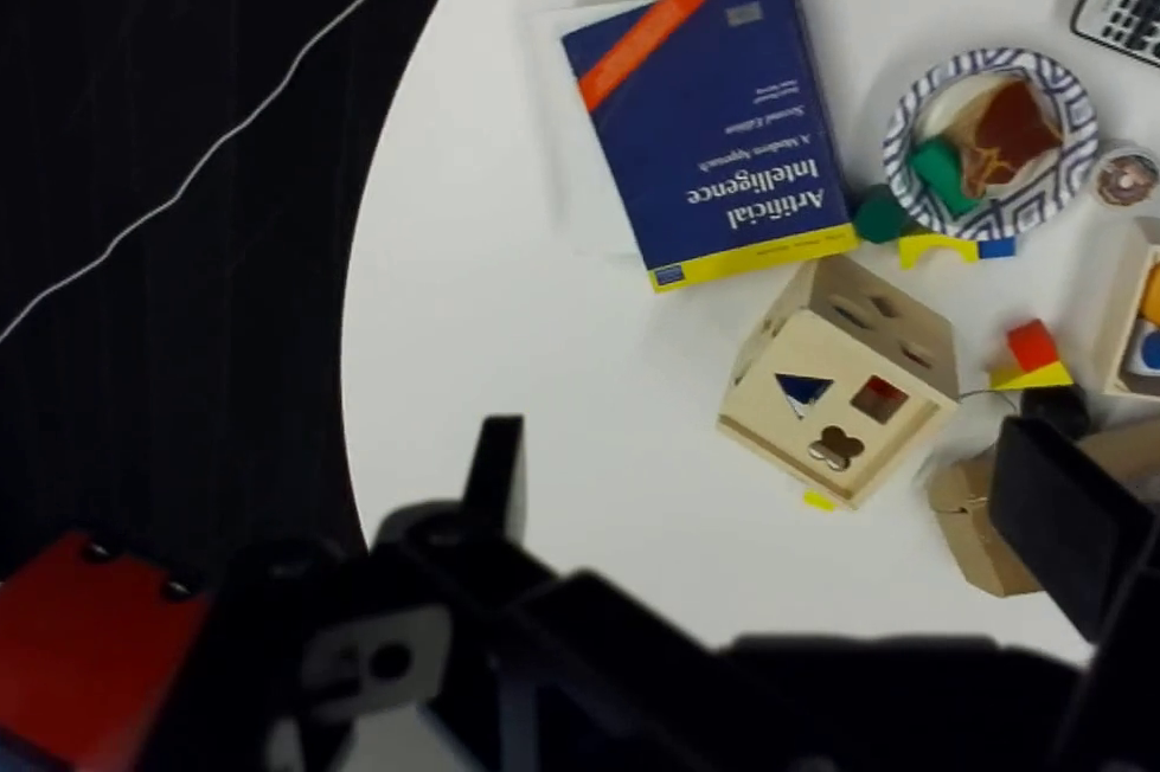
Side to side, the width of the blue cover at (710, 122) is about 0.18 metres.
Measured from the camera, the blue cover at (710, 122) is 0.72 metres away.
